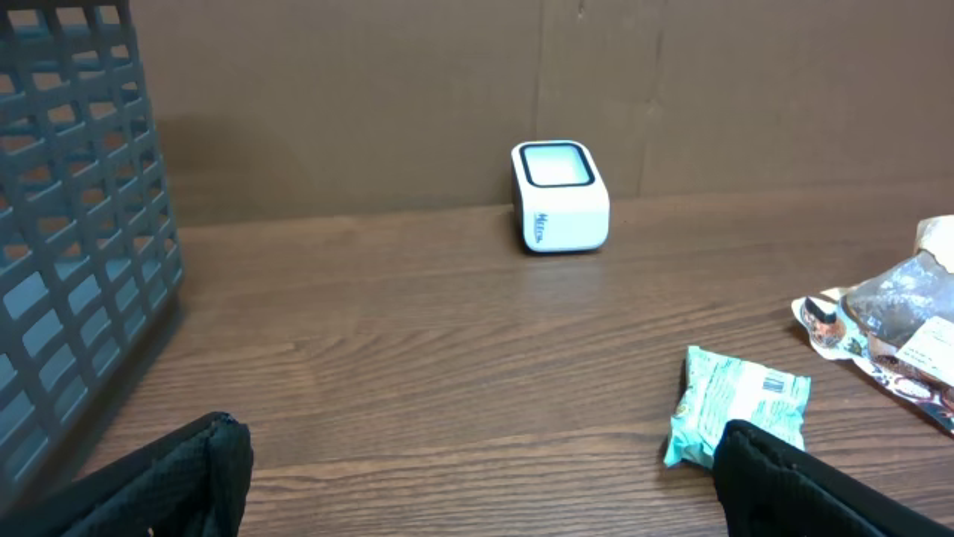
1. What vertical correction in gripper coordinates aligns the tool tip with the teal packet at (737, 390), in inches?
down by 5.0 inches
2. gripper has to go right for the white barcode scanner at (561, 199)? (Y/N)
Y
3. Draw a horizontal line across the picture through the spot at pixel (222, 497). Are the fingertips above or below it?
above
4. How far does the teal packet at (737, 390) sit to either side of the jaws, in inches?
right by 6.4 inches
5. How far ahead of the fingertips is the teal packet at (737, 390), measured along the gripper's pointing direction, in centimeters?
about 16.6 centimeters
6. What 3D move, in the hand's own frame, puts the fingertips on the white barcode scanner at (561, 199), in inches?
right by 3.3 inches; down by 3.1 inches; forward by 15.7 inches
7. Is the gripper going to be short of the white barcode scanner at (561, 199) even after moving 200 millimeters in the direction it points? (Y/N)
Y
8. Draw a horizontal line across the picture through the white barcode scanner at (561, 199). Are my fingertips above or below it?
below
